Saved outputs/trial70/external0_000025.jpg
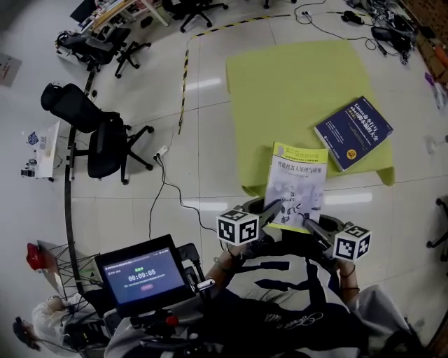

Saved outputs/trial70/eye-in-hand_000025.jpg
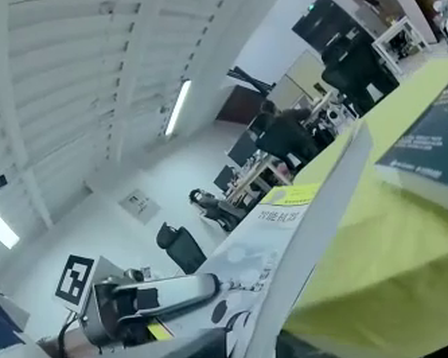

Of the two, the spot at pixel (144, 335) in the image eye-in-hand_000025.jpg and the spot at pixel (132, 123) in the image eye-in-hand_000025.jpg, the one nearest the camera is the spot at pixel (144, 335) in the image eye-in-hand_000025.jpg.
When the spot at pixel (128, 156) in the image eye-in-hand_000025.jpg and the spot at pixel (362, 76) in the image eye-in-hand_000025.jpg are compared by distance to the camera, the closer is the spot at pixel (362, 76) in the image eye-in-hand_000025.jpg.
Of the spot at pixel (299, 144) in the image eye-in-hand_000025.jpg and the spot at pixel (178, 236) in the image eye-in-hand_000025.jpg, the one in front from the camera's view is the spot at pixel (178, 236) in the image eye-in-hand_000025.jpg.
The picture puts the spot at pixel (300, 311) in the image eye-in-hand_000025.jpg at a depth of 23 cm.
